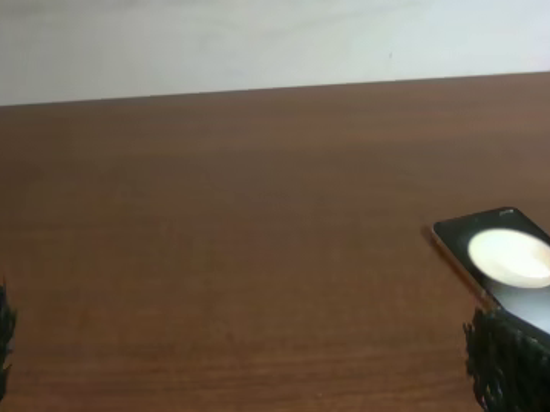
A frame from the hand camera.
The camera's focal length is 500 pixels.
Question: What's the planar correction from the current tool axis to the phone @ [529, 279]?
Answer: right: 17.6 centimetres, down: 13.4 centimetres

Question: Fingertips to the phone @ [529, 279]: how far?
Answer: 28.1 centimetres

